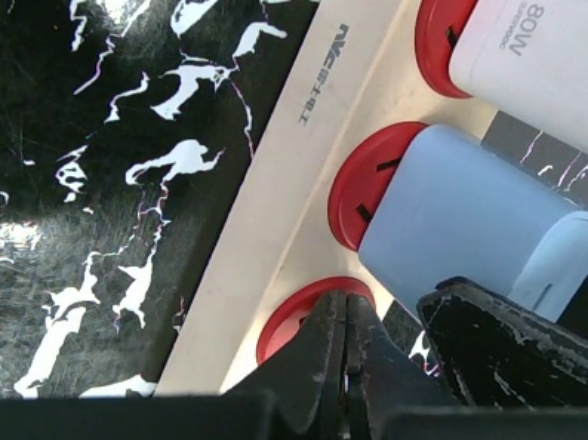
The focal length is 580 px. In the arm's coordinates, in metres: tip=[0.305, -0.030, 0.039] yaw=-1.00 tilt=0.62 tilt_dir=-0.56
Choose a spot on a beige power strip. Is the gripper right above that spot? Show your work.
Beige power strip: pixel (375, 15)
Spot straight below the gripper: (283, 234)
Error right in the picture: about 0.014 m
Error up in the picture: about 0.067 m
Picture right, in the arm's axes = (cos(yaw), sin(yaw)) = (cos(-1.00), sin(-1.00)) = (0.540, -0.841)
Picture up, in the arm's axes = (-sin(yaw), cos(yaw)) = (0.841, 0.540)
Move = error right * picture right + error up * picture up = 0.014 * (0.540, -0.841) + 0.067 * (0.841, 0.540) = (0.064, 0.024) m
Goal = tip + move = (0.305, -0.030) + (0.064, 0.024) = (0.369, -0.006) m
Distance to move = sqrt(0.064^2 + 0.024^2) = 0.068 m
Lined up (within 0.02 m)? 0.068 >= 0.02, so no
